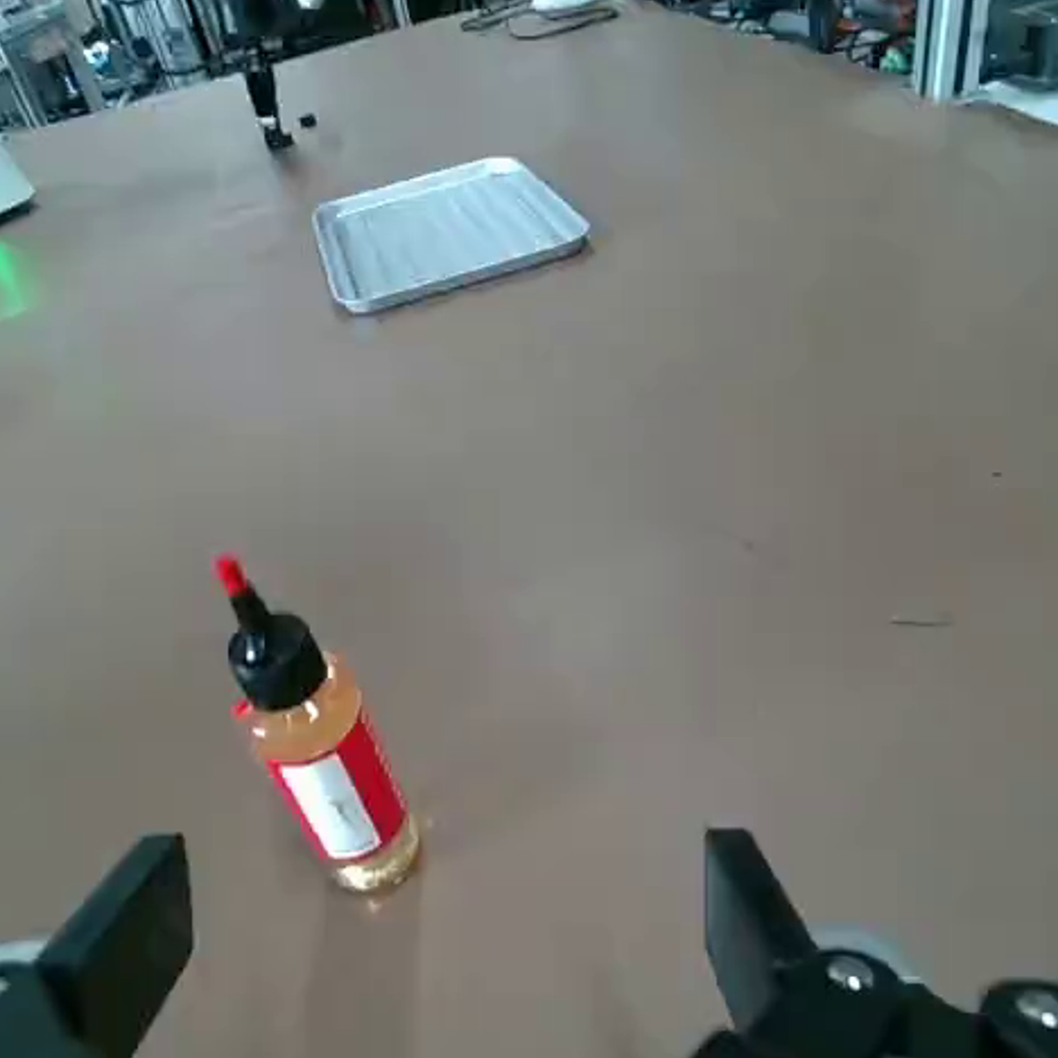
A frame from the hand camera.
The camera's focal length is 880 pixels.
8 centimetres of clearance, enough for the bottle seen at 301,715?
yes

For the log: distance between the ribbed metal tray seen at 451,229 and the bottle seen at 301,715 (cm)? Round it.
58 centimetres

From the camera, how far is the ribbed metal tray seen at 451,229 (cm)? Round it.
73 centimetres

